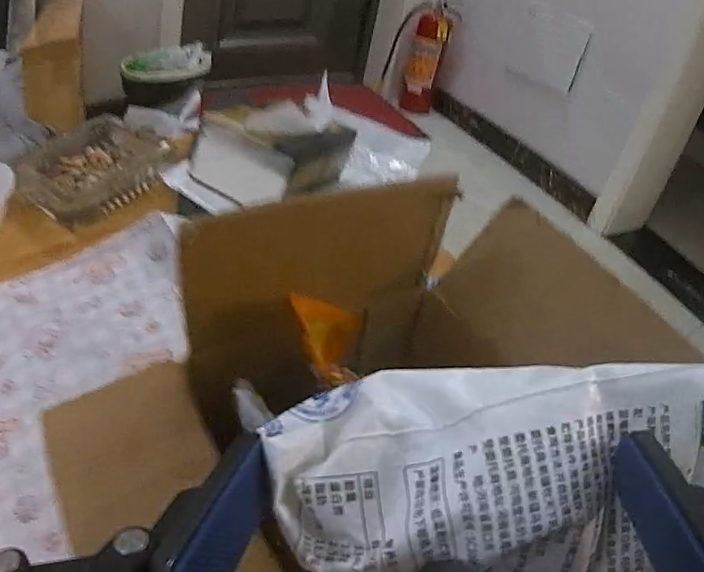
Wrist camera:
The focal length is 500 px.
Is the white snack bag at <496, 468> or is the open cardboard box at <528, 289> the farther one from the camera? The open cardboard box.
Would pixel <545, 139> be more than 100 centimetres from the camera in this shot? Yes.
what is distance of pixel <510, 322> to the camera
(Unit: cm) 23.8 centimetres.
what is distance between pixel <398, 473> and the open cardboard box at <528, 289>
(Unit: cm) 15.7 centimetres.
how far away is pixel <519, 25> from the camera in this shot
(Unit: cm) 156.8 centimetres.
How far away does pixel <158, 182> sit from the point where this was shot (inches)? 20.0 inches.
